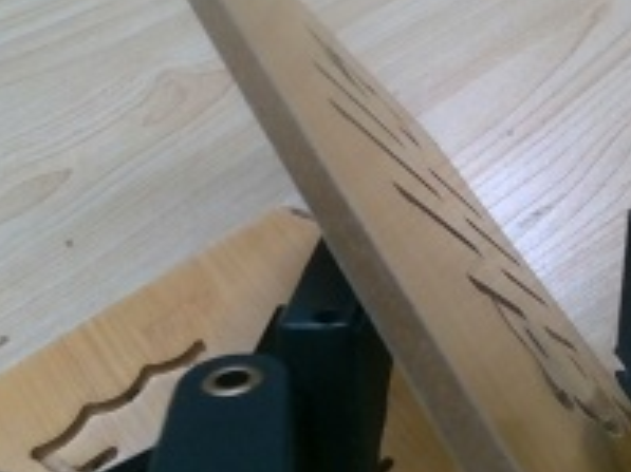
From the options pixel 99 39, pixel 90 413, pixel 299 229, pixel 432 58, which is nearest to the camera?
pixel 90 413

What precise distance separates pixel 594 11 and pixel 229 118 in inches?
5.82

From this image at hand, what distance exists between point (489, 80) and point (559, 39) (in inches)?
1.43

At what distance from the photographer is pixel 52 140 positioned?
9.71 inches

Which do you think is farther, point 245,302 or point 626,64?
point 626,64

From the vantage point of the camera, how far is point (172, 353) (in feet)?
0.625

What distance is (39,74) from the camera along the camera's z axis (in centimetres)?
26.5

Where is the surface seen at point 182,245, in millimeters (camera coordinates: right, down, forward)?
(-39, 3, 219)

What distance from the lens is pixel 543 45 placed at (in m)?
0.251

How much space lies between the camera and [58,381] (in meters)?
0.190

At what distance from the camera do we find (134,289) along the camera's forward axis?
0.696 feet

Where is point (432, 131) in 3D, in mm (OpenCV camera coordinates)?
(41, -36, 233)

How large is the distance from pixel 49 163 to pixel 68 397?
8.8 centimetres

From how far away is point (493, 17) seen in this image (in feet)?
0.856

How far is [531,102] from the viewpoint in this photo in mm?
236

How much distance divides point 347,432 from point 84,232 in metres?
0.165

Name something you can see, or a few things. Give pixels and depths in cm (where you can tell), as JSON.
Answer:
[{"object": "flat panel", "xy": [131, 353], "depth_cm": 19.2}, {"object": "tilted panel", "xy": [401, 210]}]

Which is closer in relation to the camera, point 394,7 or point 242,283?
point 242,283
